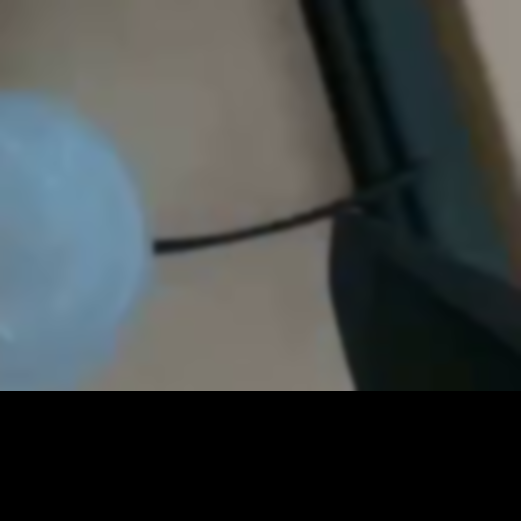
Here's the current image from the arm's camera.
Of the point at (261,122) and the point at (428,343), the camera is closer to the point at (428,343).
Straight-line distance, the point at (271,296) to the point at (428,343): 0.218 m.
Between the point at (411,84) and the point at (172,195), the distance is 0.102 m.
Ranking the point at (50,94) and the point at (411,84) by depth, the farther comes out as the point at (411,84).
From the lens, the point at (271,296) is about 0.303 m away.
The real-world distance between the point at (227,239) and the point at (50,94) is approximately 0.082 m.
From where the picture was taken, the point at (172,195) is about 0.290 m away.
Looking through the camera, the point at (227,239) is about 0.297 m away.
